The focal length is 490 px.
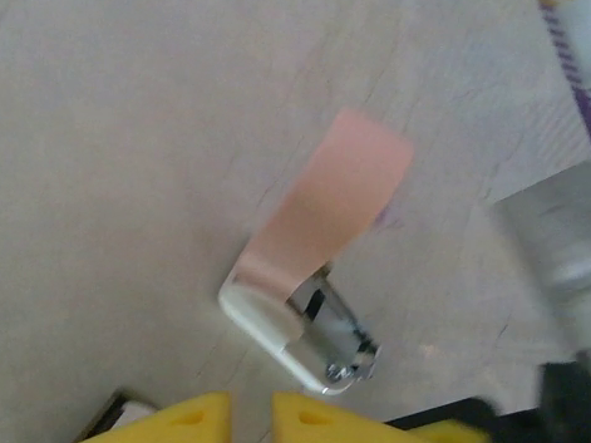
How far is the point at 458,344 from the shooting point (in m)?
0.242

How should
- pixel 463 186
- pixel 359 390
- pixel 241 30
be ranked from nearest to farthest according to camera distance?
pixel 241 30
pixel 359 390
pixel 463 186

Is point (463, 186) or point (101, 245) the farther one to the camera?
point (463, 186)

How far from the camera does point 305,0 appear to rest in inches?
7.38

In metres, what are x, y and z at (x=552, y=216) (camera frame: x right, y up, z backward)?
(0.048, 0.001, -0.096)

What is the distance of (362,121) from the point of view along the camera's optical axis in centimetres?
8.9

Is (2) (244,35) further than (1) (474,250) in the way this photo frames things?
No

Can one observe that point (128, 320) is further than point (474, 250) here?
No

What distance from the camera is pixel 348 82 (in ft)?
0.660

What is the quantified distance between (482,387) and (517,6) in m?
0.251

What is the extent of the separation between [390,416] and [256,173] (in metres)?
0.112

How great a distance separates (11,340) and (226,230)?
0.219 ft

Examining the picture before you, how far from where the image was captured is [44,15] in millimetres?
115

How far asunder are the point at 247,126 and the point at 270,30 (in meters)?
0.038

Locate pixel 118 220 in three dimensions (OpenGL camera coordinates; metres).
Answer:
(-0.046, 0.000, -0.124)

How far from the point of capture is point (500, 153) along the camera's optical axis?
11.79 inches

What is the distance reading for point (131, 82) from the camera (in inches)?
5.14

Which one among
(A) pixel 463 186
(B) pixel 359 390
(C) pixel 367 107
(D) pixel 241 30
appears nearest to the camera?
(D) pixel 241 30

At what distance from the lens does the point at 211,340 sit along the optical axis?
141mm

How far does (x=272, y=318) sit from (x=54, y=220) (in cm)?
6.1

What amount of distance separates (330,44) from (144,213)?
0.355 feet

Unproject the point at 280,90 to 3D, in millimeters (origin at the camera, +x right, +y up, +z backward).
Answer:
(-5, 45, -172)

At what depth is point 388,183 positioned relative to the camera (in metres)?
0.088
